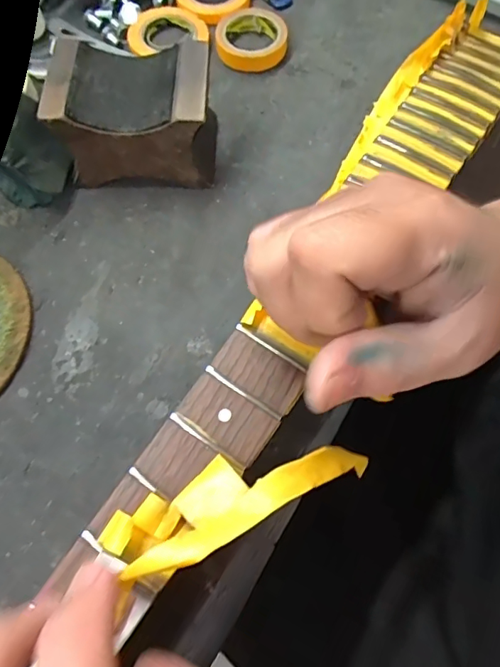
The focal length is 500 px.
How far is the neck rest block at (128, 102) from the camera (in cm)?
31.0
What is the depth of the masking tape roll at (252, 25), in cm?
36.8
